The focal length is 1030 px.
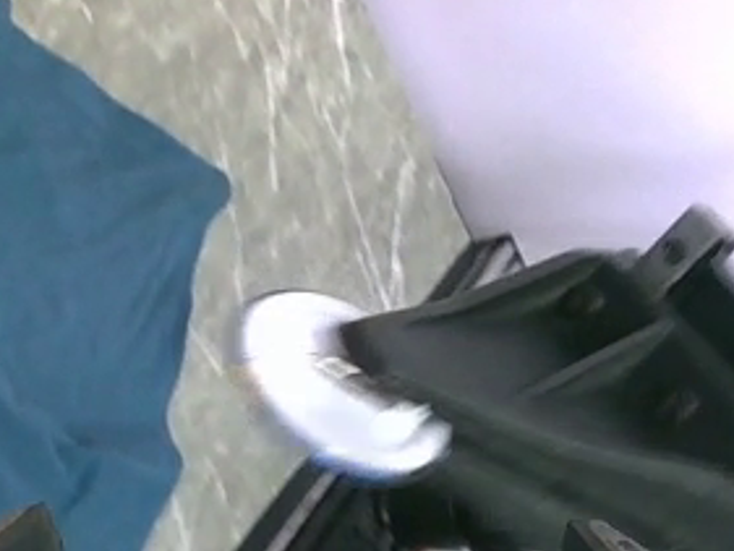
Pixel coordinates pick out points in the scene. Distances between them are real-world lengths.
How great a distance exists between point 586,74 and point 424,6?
0.133m

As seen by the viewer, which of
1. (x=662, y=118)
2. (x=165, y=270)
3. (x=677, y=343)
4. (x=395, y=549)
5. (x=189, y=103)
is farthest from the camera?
(x=662, y=118)

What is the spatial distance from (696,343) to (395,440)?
8.1cm

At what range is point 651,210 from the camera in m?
0.816

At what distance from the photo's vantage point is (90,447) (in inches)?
18.84

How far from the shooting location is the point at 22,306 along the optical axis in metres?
0.475

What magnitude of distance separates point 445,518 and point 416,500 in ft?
0.077

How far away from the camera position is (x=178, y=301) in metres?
0.555

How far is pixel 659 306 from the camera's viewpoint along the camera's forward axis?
22.5cm

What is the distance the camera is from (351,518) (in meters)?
0.631

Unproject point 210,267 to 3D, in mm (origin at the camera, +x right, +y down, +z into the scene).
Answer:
(-90, -3, 588)

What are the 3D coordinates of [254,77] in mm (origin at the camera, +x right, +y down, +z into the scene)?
(-70, -121, 657)

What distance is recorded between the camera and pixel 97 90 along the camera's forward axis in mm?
542

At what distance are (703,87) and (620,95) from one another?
0.196 ft

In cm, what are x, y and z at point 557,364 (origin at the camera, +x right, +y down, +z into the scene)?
(3.9, 1.9, 21.2)

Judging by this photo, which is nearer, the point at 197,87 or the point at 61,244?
the point at 61,244

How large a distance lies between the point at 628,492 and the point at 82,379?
0.355 meters

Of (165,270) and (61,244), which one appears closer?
(61,244)

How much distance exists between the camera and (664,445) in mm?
212

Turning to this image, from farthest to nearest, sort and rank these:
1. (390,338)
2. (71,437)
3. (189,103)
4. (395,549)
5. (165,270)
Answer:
1. (395,549)
2. (189,103)
3. (165,270)
4. (71,437)
5. (390,338)

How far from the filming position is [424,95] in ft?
2.780

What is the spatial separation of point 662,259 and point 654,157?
0.585m
